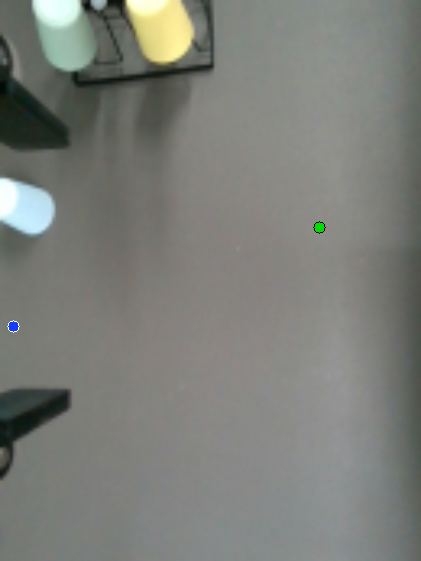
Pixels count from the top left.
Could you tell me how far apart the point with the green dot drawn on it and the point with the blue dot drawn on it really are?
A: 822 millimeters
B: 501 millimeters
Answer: B
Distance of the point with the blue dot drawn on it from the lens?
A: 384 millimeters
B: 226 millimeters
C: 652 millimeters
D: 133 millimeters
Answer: C
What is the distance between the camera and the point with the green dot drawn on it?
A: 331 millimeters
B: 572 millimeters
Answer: B
